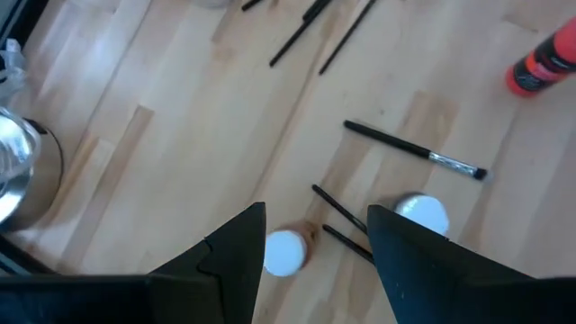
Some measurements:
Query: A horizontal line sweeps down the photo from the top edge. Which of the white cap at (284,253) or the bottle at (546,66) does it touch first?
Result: the bottle
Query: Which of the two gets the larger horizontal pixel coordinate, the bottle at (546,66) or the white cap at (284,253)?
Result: the bottle
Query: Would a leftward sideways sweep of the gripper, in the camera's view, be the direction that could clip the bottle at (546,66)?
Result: no
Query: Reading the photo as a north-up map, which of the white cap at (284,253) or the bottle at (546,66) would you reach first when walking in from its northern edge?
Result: the bottle
